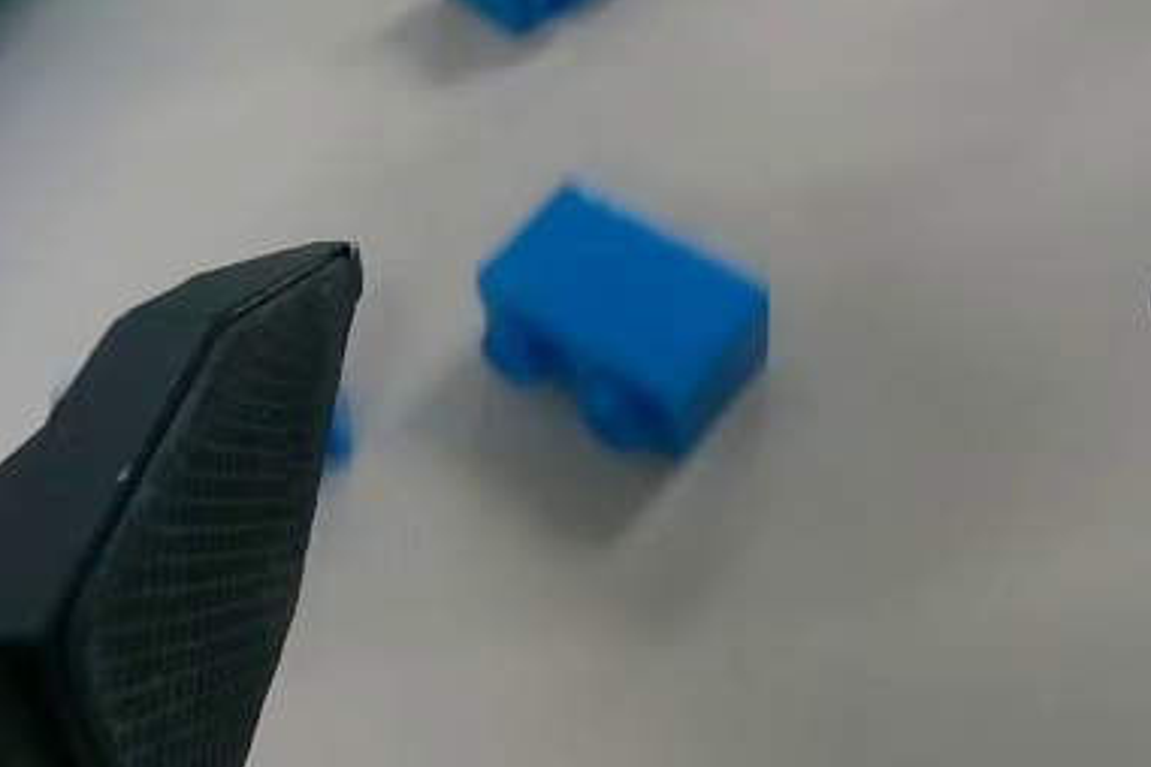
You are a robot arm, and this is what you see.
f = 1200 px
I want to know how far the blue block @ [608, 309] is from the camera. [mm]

About 146 millimetres.

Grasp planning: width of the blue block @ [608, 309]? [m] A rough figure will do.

About 0.02 metres.

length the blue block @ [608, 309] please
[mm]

About 34 millimetres.

